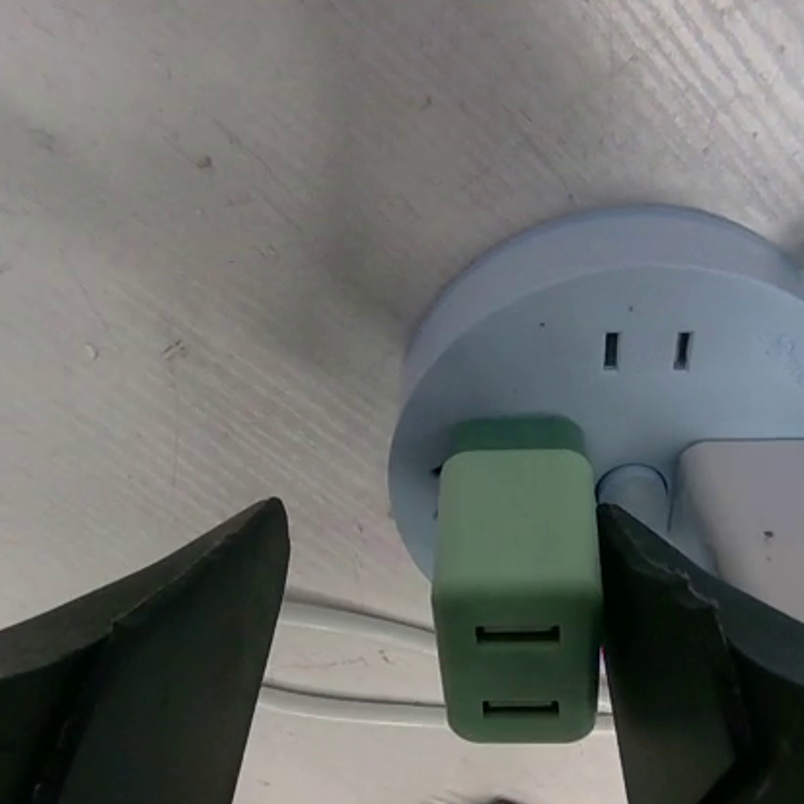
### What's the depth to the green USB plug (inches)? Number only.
4.4

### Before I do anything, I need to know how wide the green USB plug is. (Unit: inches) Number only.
1.0

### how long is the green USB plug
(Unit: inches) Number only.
2.2

